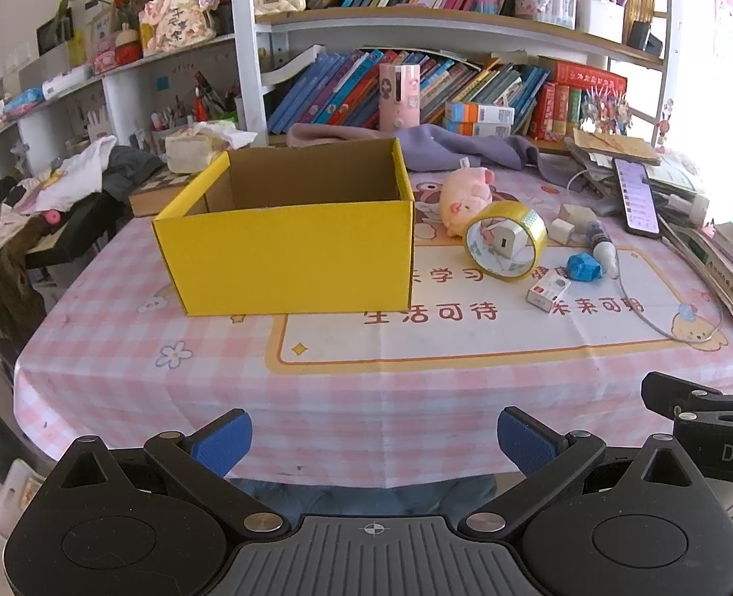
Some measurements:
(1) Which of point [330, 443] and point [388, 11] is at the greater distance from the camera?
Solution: Given point [330, 443] and point [388, 11], the farther one from the lens is point [388, 11].
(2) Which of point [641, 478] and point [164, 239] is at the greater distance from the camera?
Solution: Given point [641, 478] and point [164, 239], the farther one from the lens is point [164, 239].
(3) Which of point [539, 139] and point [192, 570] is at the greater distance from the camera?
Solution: Given point [539, 139] and point [192, 570], the farther one from the lens is point [539, 139].
